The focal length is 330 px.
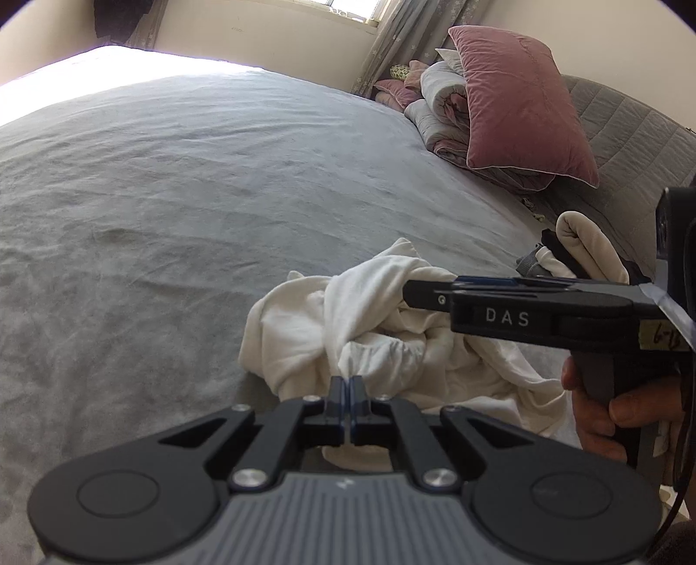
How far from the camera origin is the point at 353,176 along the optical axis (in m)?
0.499

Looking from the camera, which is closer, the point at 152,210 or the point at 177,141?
the point at 152,210

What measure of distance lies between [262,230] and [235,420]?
253mm

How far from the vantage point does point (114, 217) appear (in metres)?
0.240

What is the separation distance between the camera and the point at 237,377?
0.637 feet

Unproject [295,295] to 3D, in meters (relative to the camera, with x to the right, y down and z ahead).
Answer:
(-0.032, -0.007, 0.204)

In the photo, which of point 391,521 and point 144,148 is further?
point 144,148

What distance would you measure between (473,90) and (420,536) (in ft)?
3.424

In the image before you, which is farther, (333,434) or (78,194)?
(78,194)

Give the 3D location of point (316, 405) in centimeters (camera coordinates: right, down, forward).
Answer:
(-1.0, 3.2, 10.3)

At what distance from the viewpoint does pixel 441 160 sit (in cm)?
87.4

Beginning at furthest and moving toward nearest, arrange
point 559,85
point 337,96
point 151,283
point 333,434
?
1. point 337,96
2. point 559,85
3. point 151,283
4. point 333,434

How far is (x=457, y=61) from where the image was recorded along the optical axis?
3.056ft

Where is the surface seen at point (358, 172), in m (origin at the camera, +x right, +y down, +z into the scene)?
(0.023, -0.231, 0.527)

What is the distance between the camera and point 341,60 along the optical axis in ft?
6.136

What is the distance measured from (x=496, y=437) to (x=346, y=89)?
252.3 centimetres

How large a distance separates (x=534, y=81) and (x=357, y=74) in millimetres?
1724

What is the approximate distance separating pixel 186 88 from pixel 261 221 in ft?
1.984

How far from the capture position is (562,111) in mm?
650

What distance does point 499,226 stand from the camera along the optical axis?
0.619 meters

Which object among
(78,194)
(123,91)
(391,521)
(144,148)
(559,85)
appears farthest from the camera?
(559,85)

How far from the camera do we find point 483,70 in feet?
2.354

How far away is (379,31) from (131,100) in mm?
2056
